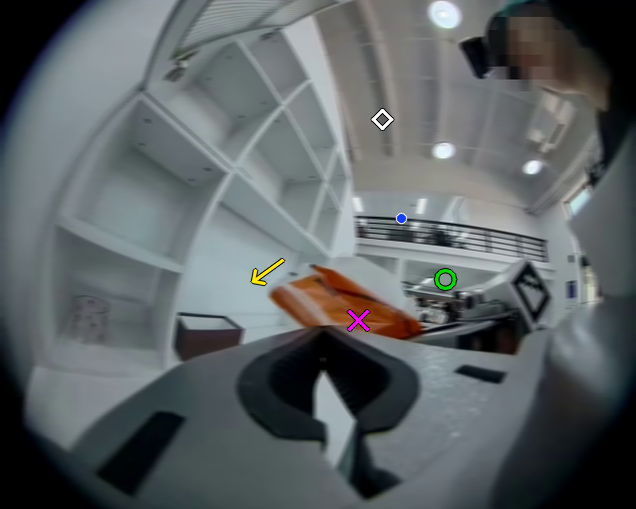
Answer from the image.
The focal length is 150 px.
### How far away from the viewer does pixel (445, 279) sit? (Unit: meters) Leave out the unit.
4.56

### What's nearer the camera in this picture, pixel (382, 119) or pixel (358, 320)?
pixel (358, 320)

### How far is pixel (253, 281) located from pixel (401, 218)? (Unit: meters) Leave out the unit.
4.87

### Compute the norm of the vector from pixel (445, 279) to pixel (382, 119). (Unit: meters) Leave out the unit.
5.96

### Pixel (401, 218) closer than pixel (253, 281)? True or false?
false

